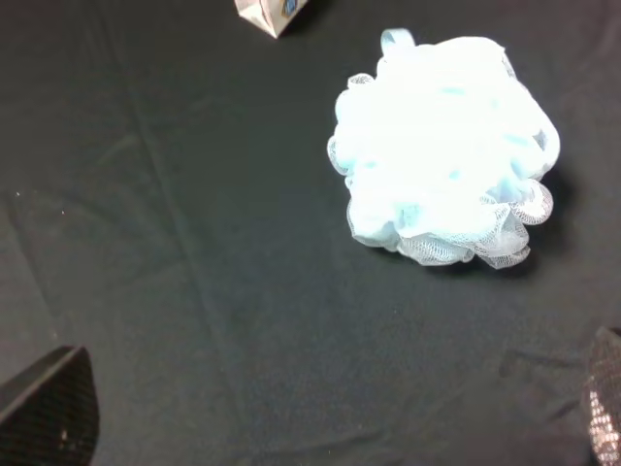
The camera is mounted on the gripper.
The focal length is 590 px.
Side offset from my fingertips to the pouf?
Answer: Right 7.0 cm.
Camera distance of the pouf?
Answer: 32.9 cm.
